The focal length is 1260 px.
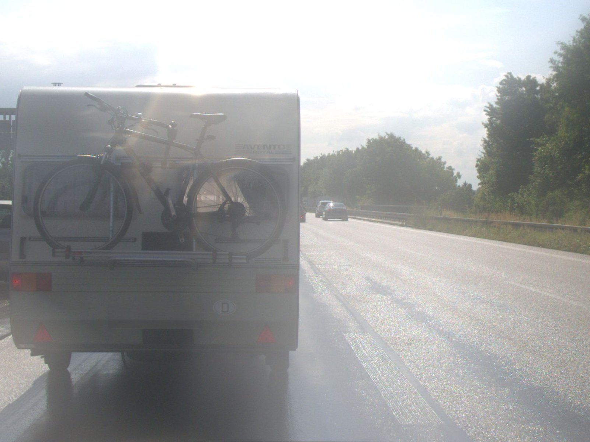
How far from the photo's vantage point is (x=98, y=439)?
28.2 ft

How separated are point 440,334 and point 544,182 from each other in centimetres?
4591

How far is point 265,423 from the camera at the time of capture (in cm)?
881

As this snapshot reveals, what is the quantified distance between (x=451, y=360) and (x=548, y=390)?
214cm

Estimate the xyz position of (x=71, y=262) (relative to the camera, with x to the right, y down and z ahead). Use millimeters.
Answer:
(-1538, 280, 8682)

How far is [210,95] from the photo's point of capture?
9485 mm

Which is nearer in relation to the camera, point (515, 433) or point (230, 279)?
point (515, 433)

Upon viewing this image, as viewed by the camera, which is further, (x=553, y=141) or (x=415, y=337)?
(x=553, y=141)

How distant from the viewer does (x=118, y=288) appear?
9.07m

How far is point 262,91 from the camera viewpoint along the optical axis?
31.4ft

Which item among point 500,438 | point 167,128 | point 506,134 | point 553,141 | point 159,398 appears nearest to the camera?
point 500,438

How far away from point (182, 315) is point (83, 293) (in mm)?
732

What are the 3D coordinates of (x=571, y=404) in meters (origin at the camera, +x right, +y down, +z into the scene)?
(2.09, 1.38, 9.58)

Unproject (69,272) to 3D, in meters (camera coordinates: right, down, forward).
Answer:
(-1.63, 0.37, 9.11)

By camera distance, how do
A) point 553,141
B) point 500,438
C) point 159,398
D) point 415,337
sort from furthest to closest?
1. point 553,141
2. point 415,337
3. point 159,398
4. point 500,438

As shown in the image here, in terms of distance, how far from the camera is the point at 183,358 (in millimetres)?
9562

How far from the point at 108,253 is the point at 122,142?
79 cm

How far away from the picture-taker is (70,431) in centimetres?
903

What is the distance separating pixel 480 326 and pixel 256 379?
6.68 metres

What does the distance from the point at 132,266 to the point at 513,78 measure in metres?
65.1

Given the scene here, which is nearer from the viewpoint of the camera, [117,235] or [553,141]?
[117,235]

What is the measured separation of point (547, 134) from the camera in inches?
2759

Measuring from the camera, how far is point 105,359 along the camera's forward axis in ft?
30.7
